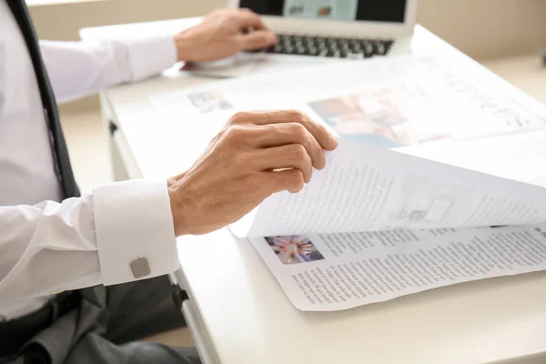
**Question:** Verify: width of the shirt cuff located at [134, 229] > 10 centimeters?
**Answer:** no

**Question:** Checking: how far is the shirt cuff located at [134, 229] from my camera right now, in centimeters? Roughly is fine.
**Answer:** approximately 98 centimeters

